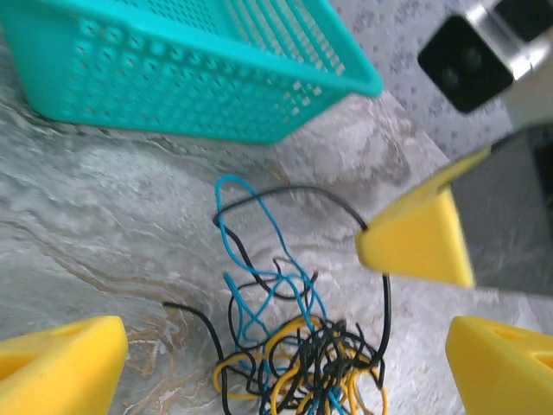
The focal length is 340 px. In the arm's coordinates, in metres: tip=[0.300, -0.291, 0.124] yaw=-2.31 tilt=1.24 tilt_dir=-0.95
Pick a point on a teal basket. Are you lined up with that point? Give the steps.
Teal basket: at (73, 56)
Spot straight below the gripper: (168, 409)
Offset right in the image ~ -0.099 m
Offset up in the image ~ 0.128 m
Image right, in the arm's axes = (cos(yaw), sin(yaw)) = (cos(-2.31), sin(-2.31)) = (-0.674, -0.739)
Image up, in the arm's axes = (-sin(yaw), cos(yaw)) = (0.739, -0.674)
Move = offset right * image right + offset up * image up = -0.099 * (-0.674, -0.739) + 0.128 * (0.739, -0.674) = (0.161, -0.013) m
New position = tip + move = (0.300, -0.291) + (0.161, -0.013) = (0.461, -0.304) m
Distance to move = sqrt(0.161**2 + (-0.013)**2) = 0.162 m
Lined up (within 0.02 m)? 0.162 >= 0.02, so no
